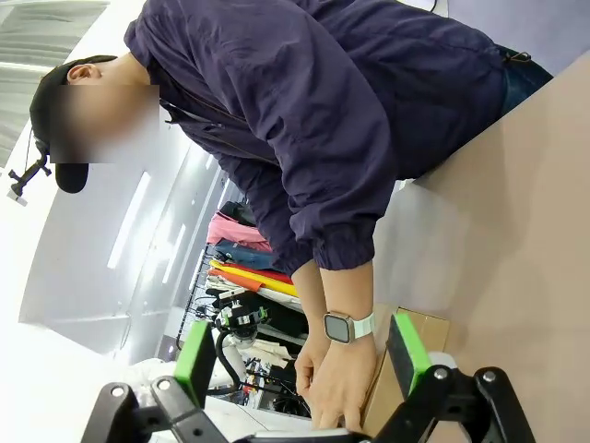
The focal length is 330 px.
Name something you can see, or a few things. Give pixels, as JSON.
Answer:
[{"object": "box", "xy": [419, 327]}]

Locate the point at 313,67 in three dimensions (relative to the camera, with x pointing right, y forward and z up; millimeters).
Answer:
(21, 358, 185)

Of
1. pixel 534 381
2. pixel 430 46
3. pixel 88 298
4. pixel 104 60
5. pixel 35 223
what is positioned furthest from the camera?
pixel 88 298

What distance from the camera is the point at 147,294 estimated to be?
4.512 metres

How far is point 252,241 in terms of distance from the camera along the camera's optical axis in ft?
7.402

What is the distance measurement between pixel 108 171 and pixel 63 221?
70.2 cm

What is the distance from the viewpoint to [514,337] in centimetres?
28.1

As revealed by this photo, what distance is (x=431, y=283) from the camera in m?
0.491

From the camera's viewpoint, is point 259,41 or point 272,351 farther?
point 272,351

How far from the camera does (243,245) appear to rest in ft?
7.366

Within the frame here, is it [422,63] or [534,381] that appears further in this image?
[422,63]

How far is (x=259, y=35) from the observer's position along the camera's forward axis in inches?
14.51

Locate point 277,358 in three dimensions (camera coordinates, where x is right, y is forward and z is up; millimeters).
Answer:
(-120, 2098, -864)

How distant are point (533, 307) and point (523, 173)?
16.4 cm

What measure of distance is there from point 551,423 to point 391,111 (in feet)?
1.576

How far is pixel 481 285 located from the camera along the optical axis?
0.368 m

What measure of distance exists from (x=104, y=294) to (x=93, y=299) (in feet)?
0.775

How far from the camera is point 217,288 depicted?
2101mm
